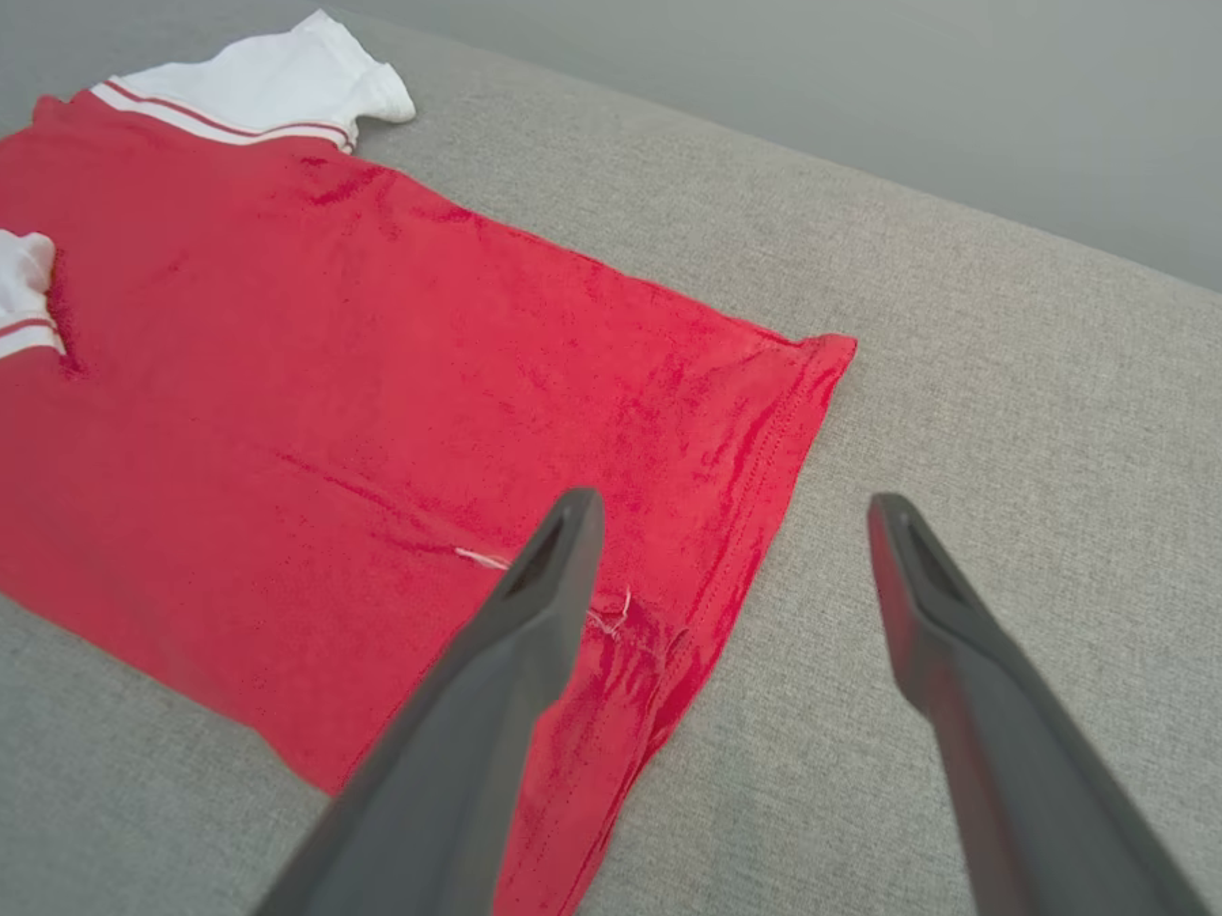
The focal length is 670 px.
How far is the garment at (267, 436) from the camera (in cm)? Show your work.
Real size ≈ 22.7 cm
Opposite edges: (128, 663), (422, 185)
Apparent size = √((422 - 128)² + (663 - 185)²) = 561 px
Depth = focal length × real size / apparent size = 670 × 22.7 / 561 = 27.1 cm
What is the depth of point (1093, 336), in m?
0.326
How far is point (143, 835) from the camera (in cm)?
20.8
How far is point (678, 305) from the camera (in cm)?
30.0
